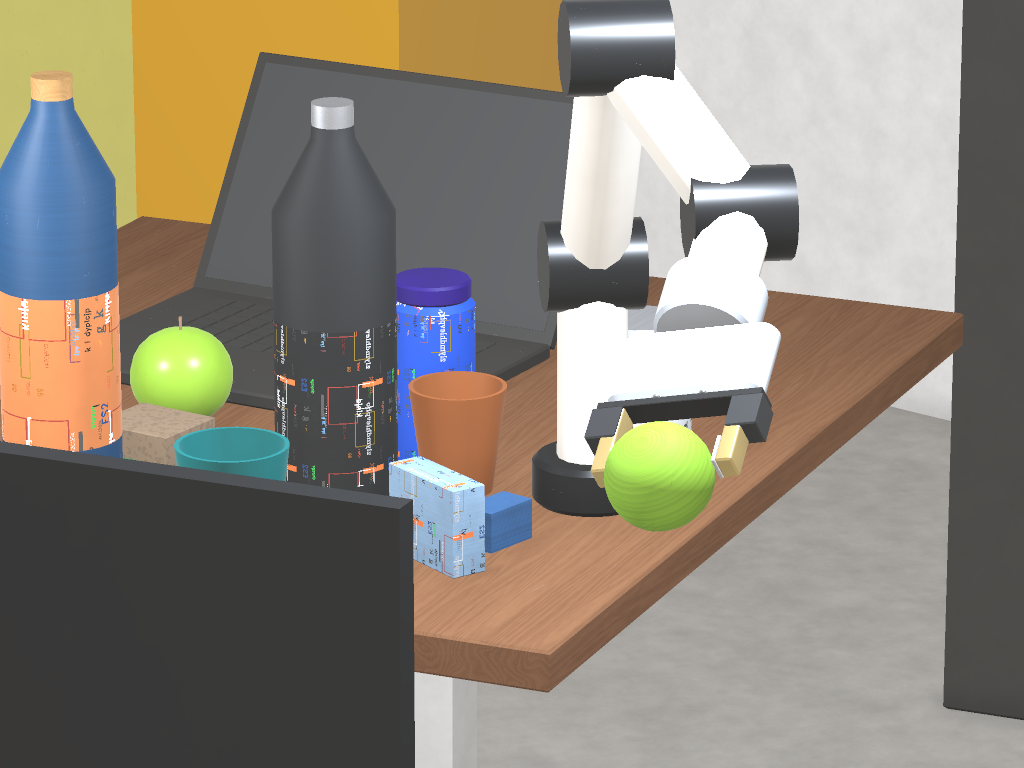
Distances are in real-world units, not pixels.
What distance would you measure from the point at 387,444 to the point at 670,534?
21.3cm

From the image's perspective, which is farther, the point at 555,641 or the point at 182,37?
the point at 182,37

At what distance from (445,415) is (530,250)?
418 millimetres

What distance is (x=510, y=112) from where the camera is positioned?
3.890m

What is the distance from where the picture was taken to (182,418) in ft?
11.676

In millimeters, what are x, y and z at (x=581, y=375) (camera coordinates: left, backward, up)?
(-50, -3429, 6)

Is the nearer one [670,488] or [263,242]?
[670,488]

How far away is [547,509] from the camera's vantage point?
3.461m

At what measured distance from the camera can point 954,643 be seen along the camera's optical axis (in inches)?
215.68

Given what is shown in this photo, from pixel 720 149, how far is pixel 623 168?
93 mm

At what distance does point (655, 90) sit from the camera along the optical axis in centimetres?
325.2

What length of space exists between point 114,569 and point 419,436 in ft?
1.723

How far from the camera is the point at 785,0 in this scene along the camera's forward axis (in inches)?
258.68

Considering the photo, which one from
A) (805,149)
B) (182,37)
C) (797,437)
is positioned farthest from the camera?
(805,149)

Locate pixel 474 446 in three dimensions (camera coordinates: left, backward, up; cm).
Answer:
(2.7, -346.6, -4.6)

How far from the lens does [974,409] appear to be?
5.387 meters

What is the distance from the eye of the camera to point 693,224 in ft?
10.692
